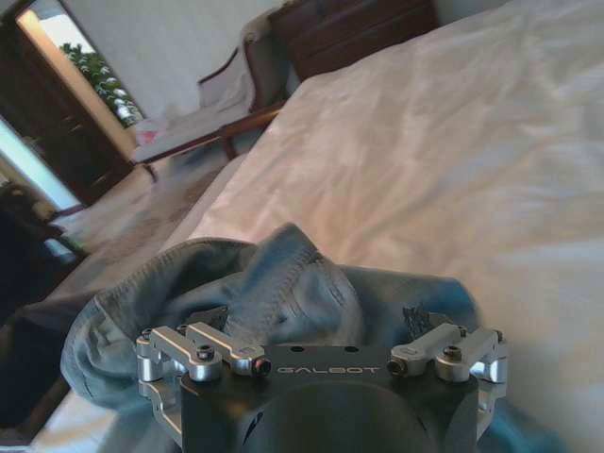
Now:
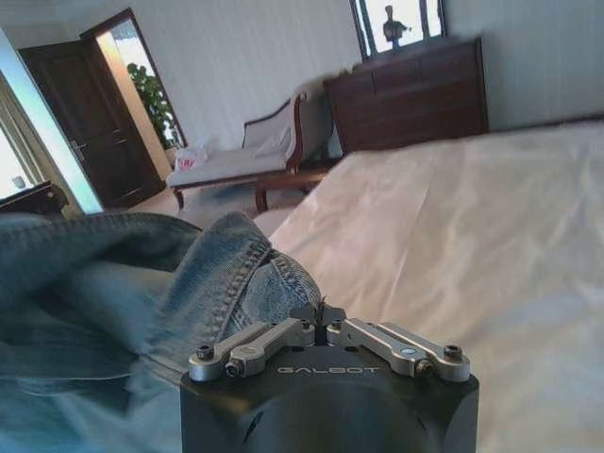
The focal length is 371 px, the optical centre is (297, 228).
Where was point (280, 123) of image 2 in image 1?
[234, 72]
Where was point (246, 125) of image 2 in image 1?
[201, 83]
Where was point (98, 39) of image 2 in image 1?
[21, 21]
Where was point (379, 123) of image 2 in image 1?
[333, 50]
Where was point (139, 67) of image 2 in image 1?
[75, 45]
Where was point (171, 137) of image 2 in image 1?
[128, 114]
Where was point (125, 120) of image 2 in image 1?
[75, 104]
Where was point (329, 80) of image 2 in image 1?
[274, 14]
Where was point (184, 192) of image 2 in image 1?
[155, 165]
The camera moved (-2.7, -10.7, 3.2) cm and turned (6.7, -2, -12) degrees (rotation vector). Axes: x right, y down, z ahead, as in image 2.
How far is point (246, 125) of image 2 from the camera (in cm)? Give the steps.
Match in image 1: (201, 83)
Lens distortion: small
Without the rotation = (201, 83) rotated by (-6.7, 2, 12) degrees = (244, 117)
Shift in y = 117 − 125 = -8 px, too small to triangulate
Estimated depth ≈ 396.7 cm
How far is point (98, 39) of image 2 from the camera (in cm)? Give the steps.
Match in image 1: (21, 21)
Lens distortion: small
Without the rotation = (21, 21) rotated by (-6.7, 2, 12) degrees = (97, 32)
Shift in y = 32 − 39 = -7 px, too small to triangulate
Estimated depth ≈ 436.0 cm
